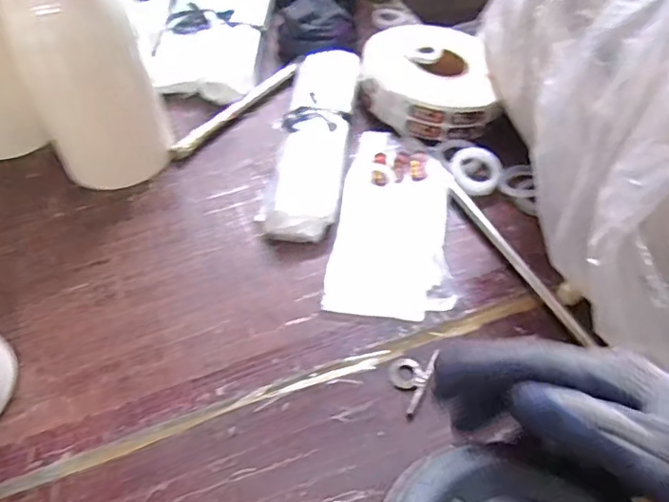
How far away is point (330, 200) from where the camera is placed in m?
0.62

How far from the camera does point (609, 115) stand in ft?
1.39

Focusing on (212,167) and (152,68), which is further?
(152,68)

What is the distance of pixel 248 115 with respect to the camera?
74.6cm

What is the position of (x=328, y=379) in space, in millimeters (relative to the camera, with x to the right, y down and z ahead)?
(-6, 120, 513)

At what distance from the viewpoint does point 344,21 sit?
84.0cm

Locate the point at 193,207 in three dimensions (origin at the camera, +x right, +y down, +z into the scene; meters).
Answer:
(-0.167, -0.051, 0.651)

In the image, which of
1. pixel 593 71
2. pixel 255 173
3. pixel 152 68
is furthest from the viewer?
pixel 152 68

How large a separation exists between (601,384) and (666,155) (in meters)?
0.19

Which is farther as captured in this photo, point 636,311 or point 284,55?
point 284,55

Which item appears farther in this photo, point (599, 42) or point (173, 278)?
point (173, 278)

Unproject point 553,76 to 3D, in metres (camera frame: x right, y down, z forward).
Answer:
(0.192, -0.153, 0.481)

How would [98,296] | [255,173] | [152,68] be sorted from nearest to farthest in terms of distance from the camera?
[98,296] < [255,173] < [152,68]

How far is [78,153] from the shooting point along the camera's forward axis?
2.109ft

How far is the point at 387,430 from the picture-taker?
486mm

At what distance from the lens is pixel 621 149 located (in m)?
0.41

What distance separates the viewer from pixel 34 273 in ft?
1.93

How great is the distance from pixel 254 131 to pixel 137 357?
0.33 metres

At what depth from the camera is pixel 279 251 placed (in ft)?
1.99

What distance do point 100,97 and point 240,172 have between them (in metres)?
0.17

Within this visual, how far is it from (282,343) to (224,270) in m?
0.11

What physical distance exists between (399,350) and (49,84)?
1.518ft

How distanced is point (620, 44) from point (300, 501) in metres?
0.44
